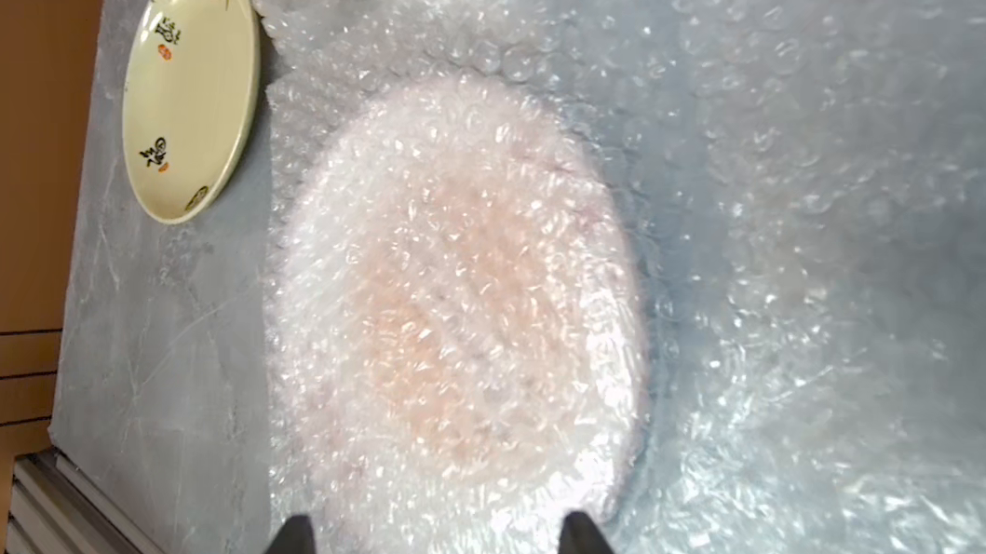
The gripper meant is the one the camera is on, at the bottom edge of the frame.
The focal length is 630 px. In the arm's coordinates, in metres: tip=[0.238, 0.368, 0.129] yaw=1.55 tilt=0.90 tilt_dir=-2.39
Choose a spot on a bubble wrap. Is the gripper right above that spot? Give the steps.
Bubble wrap: at (937, 59)
Going straight down, the gripper lands at: (709, 428)
Error right in the image: about 0.059 m
Error up in the image: about 0.090 m
Image right, in the arm's axes = (cos(yaw), sin(yaw)) = (cos(1.55), sin(1.55)) = (0.021, 1.000)
Image up, in the arm's axes = (-sin(yaw), cos(yaw)) = (-1.000, 0.021)
Move = error right * image right + error up * image up = 0.059 * (0.021, 1.000) + 0.090 * (-1.000, 0.021) = (-0.089, 0.061) m
New position = tip + move = (0.238, 0.368) + (-0.089, 0.061) = (0.149, 0.429) m
Distance to move = sqrt((-0.089)^2 + 0.061^2) = 0.108 m
Lined up (within 0.02 m)? 0.108 >= 0.02, so no
